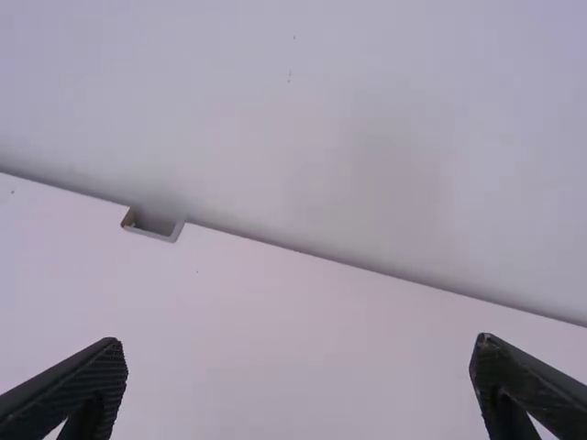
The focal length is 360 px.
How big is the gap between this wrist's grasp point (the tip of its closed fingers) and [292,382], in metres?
0.268

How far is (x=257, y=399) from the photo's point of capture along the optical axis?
323mm

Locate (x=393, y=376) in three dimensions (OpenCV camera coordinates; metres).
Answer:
(0.100, 0.153, 0.360)

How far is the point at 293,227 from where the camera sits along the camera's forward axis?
0.424 meters

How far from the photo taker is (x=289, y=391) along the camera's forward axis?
13.06 inches

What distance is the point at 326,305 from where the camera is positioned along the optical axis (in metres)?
0.393

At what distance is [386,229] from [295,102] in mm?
178

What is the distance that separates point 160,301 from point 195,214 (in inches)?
4.74

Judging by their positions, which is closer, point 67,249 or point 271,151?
point 271,151

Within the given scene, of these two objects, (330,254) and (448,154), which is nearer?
(448,154)

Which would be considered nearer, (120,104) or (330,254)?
(120,104)

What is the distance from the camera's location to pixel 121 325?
33.7 centimetres

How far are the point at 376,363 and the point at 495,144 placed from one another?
9.23 inches

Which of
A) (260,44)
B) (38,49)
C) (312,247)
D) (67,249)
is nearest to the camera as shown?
(260,44)

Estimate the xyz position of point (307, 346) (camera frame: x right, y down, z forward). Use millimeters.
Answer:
(13, 123, 361)

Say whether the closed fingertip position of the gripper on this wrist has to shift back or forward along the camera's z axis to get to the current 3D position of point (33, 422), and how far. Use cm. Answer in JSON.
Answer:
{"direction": "back", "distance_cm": 3.1}

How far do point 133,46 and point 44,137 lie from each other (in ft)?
0.591

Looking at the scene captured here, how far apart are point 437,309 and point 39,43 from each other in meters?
0.474

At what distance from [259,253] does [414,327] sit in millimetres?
193

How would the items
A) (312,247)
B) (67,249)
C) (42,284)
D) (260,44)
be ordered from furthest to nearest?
(312,247) → (67,249) → (42,284) → (260,44)

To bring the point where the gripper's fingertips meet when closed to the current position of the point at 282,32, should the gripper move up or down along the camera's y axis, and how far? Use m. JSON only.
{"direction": "up", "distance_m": 0.173}

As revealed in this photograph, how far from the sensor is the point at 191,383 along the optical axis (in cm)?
31.9

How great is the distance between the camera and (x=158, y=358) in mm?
326

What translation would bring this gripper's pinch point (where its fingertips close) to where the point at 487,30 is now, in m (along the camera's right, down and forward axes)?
(0.125, -0.161, 0.137)

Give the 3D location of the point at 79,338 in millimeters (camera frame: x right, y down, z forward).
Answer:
(-195, 104, 323)

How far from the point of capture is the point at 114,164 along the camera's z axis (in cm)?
39.9

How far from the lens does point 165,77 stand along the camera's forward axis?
0.304 m
